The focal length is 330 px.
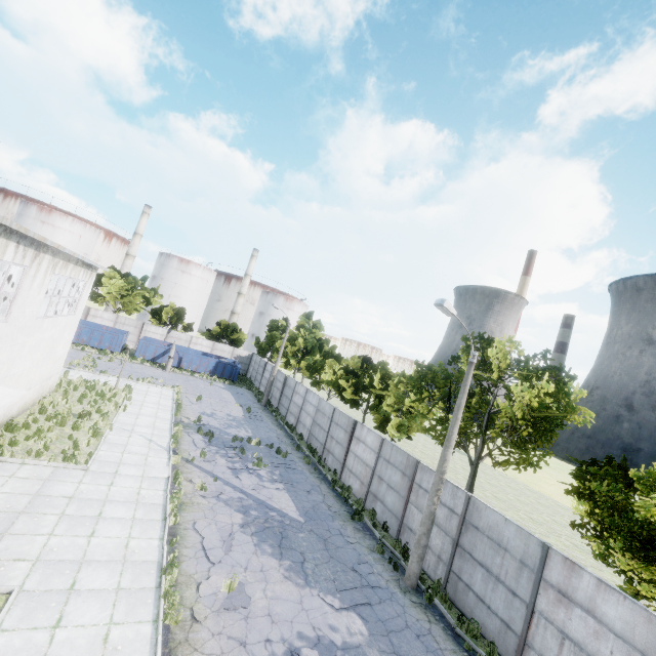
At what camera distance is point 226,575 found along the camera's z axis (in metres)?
9.71

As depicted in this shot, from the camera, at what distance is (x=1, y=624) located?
22.0ft

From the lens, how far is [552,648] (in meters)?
9.01

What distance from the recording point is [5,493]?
10.4 metres

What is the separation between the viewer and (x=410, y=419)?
24.4 meters

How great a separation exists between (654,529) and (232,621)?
37.5 ft

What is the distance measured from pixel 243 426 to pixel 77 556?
1581cm

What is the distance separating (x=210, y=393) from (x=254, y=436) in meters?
10.8

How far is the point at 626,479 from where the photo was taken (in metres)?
13.5

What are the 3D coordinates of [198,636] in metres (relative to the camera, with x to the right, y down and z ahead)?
(-3.06, 7.27, 7.74)

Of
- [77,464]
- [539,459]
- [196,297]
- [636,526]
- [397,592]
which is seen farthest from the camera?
[196,297]

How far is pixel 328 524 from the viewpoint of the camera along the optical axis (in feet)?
47.8

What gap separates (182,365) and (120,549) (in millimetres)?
31339

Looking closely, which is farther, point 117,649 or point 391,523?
point 391,523

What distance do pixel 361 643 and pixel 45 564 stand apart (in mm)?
8520

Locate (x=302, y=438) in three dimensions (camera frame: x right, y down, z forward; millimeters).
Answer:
(-1969, 8640, 25719)

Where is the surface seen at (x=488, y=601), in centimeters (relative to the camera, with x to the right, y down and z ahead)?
(527, 898, 1078)

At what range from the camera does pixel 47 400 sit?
57.7 feet

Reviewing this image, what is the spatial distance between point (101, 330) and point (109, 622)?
113 ft

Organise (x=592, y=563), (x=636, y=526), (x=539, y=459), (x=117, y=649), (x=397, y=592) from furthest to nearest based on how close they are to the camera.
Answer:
(x=592, y=563) > (x=539, y=459) > (x=397, y=592) > (x=636, y=526) > (x=117, y=649)

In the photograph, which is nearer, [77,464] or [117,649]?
[117,649]

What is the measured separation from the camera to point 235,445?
20.4 metres
